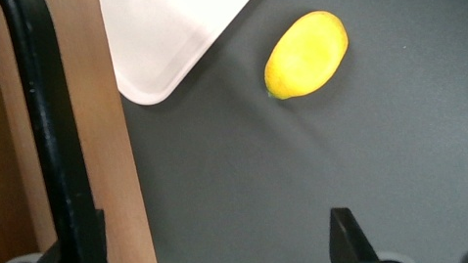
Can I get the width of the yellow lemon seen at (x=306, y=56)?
5.2 cm
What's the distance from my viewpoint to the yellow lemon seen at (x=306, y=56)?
31.2 cm
